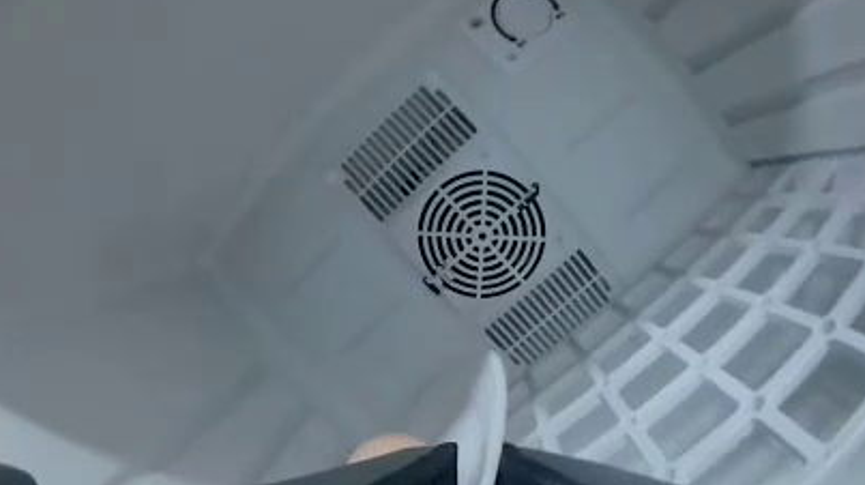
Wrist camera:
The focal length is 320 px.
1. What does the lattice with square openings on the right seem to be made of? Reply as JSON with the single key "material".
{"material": "plastic"}
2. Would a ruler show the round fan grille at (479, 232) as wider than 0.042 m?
Yes.
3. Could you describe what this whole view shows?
The camera looks into a pale, box-like interior, with a round slotted grille on the far panel between two rectangular slotted vents. A curved lattice with square openings fills the lower right. Dark gripper tips and part of a rounded, peach-coloured object show at the bottom edge.
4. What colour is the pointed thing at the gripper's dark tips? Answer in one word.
White
